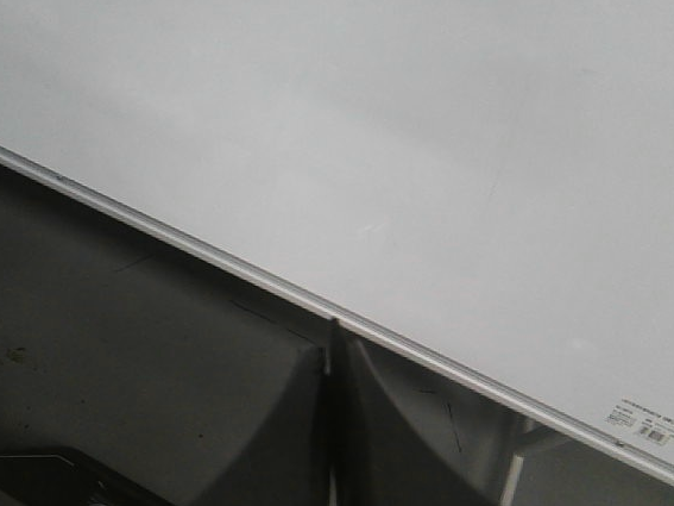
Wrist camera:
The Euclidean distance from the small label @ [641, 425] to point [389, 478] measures 46.3 cm.
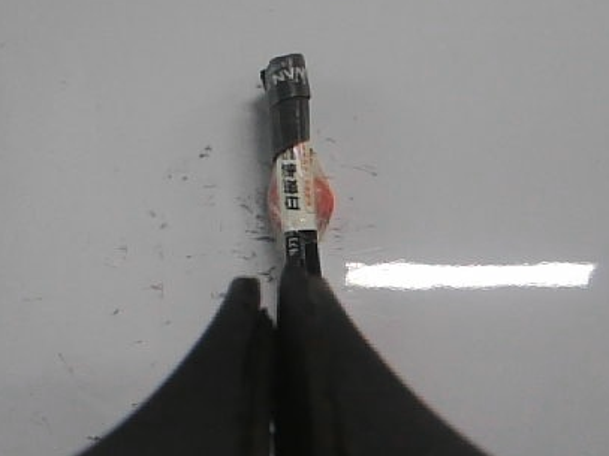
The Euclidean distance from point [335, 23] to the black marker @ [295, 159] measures 8.0 cm.
